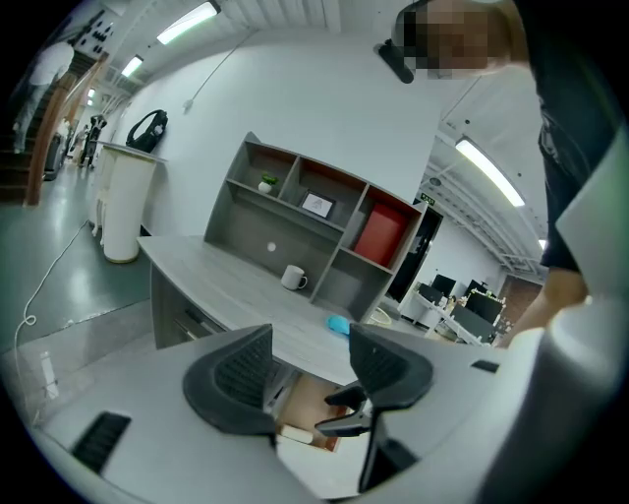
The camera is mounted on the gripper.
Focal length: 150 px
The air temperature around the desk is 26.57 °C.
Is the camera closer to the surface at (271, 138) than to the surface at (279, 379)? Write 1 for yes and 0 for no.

0

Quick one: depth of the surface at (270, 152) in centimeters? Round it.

63 centimeters.

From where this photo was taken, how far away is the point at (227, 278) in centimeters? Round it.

50 centimeters.

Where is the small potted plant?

It is on the shelf unit, in the upper left compartment.

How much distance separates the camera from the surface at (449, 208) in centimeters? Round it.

259 centimeters.

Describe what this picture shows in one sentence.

A wide, fisheye view past dark gripper fingers shows a greyish desk with a shelf unit against a white wall in a large indoor space, with a person standing close by on the right.

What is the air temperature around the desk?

26.57 °C

